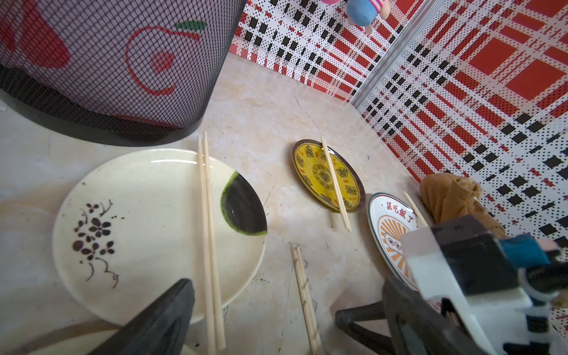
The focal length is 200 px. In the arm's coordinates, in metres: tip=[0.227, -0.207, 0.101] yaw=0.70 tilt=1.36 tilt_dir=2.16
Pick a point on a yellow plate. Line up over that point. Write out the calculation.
Yellow plate: pixel (319, 173)
Spot straight below the gripper: (227, 336)
Error right in the image: about 0.110 m
Error up in the image: about 0.228 m
Image right, in the arm's axes = (cos(yaw), sin(yaw)) = (cos(0.70), sin(0.70)) = (0.765, 0.644)
Image up, in the arm's axes = (-sin(yaw), cos(yaw)) = (-0.644, 0.765)
Move = error right * image right + error up * image up = 0.110 * (0.765, 0.644) + 0.228 * (-0.644, 0.765) = (-0.063, 0.245) m
Target = tip + move = (0.227, -0.207) + (-0.063, 0.245) = (0.164, 0.038) m
Length of the move = sqrt((-0.063)^2 + 0.245^2) = 0.253 m
Already lined up (within 0.02 m)? 0.253 >= 0.02, so no
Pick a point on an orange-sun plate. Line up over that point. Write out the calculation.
Orange-sun plate: pixel (393, 228)
Spot straight below the gripper: (227, 336)
Error right in the image: about 0.262 m
Error up in the image: about 0.174 m
Image right, in the arm's axes = (cos(yaw), sin(yaw)) = (cos(0.70), sin(0.70)) = (0.765, 0.644)
Image up, in the arm's axes = (-sin(yaw), cos(yaw)) = (-0.644, 0.765)
Move = error right * image right + error up * image up = 0.262 * (0.765, 0.644) + 0.174 * (-0.644, 0.765) = (0.088, 0.302) m
Target = tip + move = (0.227, -0.207) + (0.088, 0.302) = (0.315, 0.095) m
Length of the move = sqrt(0.088^2 + 0.302^2) = 0.315 m
Already lined up (within 0.02 m)? 0.315 >= 0.02, so no
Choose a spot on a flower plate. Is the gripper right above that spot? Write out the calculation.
Flower plate: pixel (160, 231)
Spot straight below the gripper: (227, 336)
Error right in the image: about -0.073 m
Error up in the image: about 0.058 m
Image right, in the arm's axes = (cos(yaw), sin(yaw)) = (cos(0.70), sin(0.70)) = (0.765, 0.644)
Image up, in the arm's axes = (-sin(yaw), cos(yaw)) = (-0.644, 0.765)
Move = error right * image right + error up * image up = -0.073 * (0.765, 0.644) + 0.058 * (-0.644, 0.765) = (-0.093, -0.003) m
Target = tip + move = (0.227, -0.207) + (-0.093, -0.003) = (0.134, -0.210) m
Length of the move = sqrt((-0.093)^2 + (-0.003)^2) = 0.093 m
Lined up (within 0.02 m)? 0.093 >= 0.02, so no
